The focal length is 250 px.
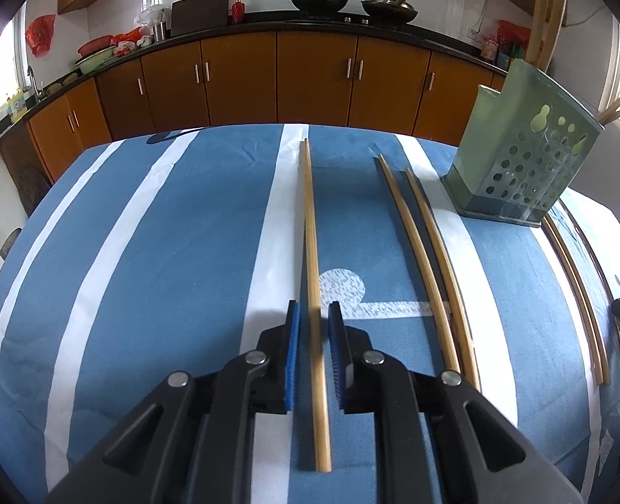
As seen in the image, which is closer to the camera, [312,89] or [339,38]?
[339,38]

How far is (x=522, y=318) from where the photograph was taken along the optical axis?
5.08 inches

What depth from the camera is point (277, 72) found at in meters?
1.006

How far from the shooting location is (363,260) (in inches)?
6.14

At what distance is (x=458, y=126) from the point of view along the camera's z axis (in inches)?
46.03

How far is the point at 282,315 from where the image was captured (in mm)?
131

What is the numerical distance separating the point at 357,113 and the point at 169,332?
1361 millimetres

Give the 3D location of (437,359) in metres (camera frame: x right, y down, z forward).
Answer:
(0.069, 0.059, 0.116)

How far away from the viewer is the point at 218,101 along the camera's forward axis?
3.632 feet

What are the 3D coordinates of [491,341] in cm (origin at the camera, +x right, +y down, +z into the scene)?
(11.2, 5.6, 12.0)

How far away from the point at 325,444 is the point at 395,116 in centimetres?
143.9

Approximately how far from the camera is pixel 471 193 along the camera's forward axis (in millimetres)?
178

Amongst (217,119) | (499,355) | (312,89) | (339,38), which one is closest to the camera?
(499,355)

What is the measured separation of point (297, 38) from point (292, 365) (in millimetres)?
1290

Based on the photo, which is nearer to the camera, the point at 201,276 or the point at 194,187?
the point at 201,276

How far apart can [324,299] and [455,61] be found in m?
1.444

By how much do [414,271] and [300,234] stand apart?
0.078 meters

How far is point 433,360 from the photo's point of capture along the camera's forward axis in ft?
0.380

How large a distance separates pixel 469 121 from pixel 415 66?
118.5 centimetres

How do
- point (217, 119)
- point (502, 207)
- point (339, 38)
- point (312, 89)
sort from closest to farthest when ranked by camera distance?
point (502, 207) < point (339, 38) < point (312, 89) < point (217, 119)

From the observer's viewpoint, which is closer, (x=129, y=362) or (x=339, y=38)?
(x=129, y=362)

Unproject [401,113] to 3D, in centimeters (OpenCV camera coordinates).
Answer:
(49.4, -75.2, 115.8)

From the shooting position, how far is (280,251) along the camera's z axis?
15.8 cm
